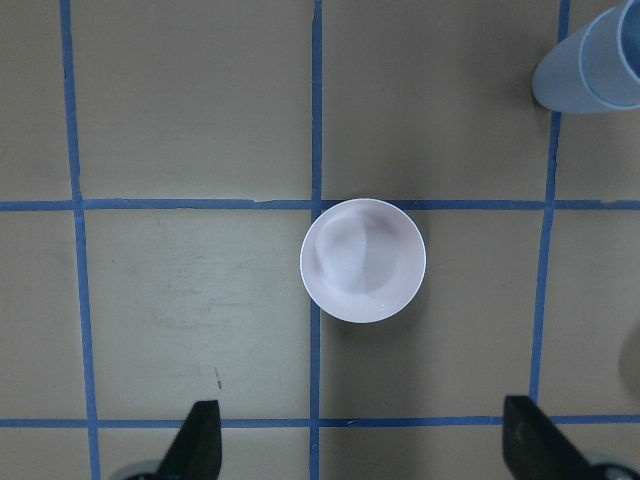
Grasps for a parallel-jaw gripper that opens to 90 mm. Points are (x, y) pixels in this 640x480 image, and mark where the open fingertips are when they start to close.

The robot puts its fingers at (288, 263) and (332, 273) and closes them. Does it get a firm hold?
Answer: Yes

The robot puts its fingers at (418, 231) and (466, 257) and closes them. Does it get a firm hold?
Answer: No

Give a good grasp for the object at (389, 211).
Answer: [[378, 252], [425, 281]]

